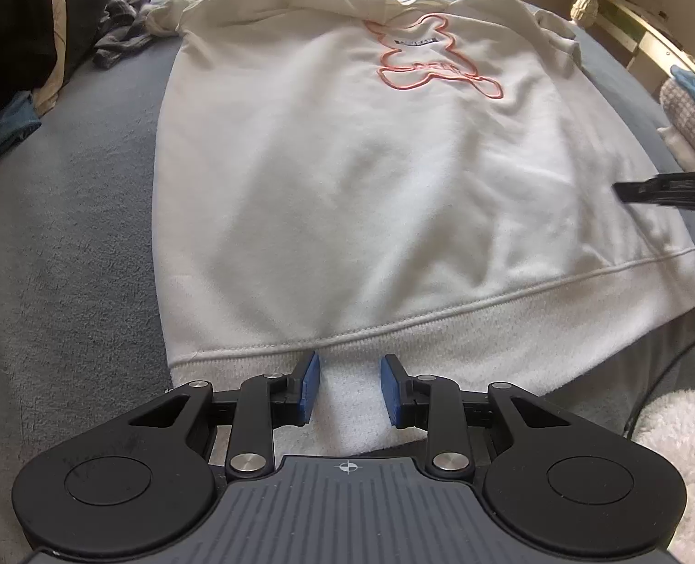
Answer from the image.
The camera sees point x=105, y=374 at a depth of 13.9 cm.
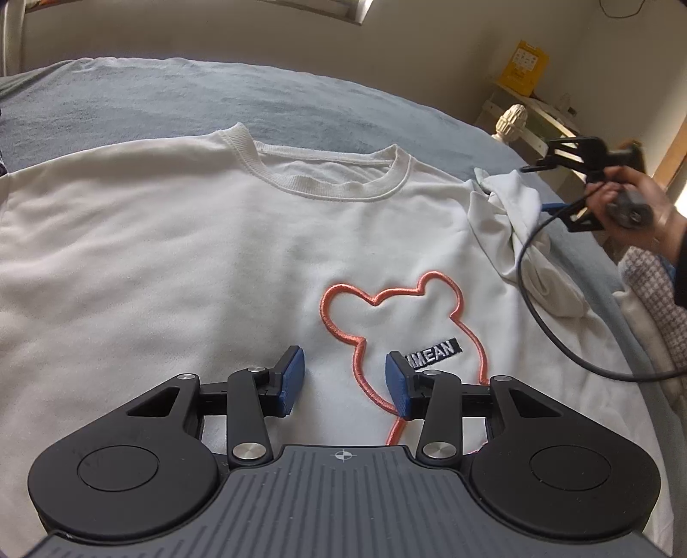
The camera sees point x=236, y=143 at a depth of 24.1 cm.
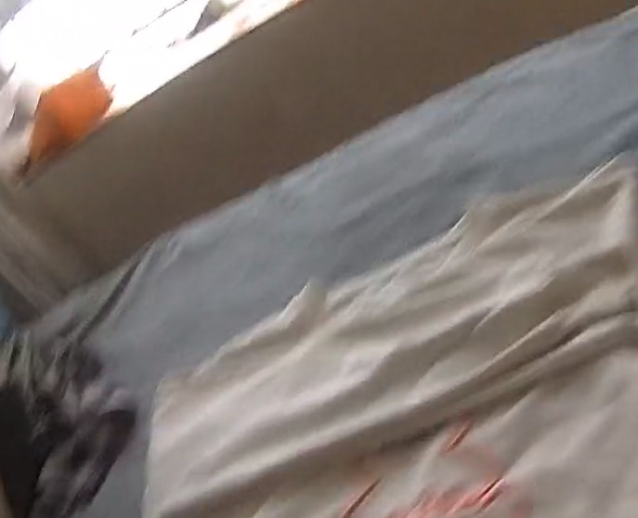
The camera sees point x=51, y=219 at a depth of 174.7 cm.
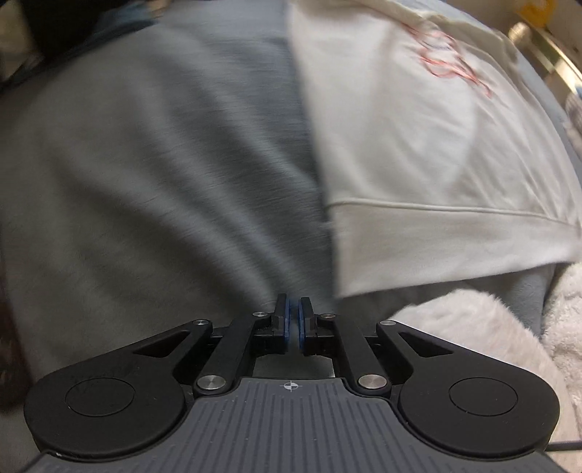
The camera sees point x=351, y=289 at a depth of 16.4 cm.
